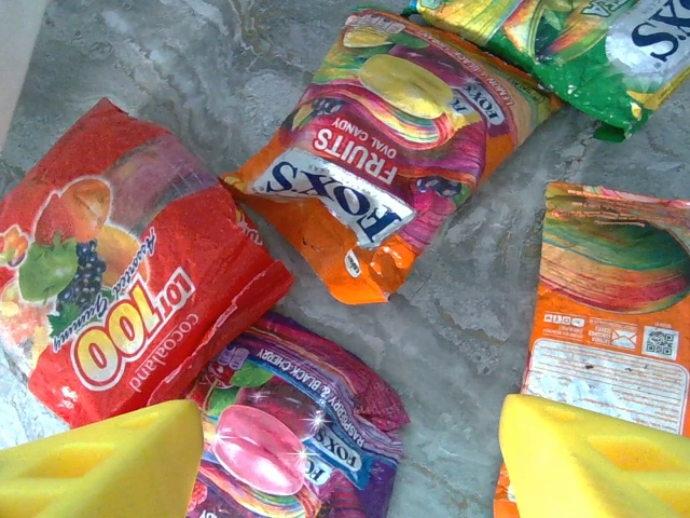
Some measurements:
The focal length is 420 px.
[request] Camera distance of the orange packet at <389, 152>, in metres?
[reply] About 0.210m
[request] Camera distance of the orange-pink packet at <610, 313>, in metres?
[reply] About 0.180m
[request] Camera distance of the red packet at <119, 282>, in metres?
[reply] About 0.204m
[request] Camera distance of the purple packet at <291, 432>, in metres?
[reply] About 0.188m
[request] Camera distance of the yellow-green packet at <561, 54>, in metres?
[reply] About 0.196m
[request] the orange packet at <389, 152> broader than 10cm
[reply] Yes
